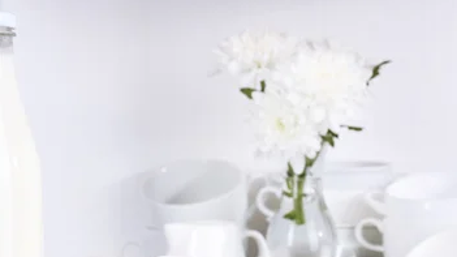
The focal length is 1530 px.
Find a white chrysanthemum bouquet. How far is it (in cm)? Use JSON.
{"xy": [298, 97], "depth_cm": 148.5}
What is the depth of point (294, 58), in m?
1.50
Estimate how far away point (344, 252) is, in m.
1.62
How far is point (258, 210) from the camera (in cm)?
168.3
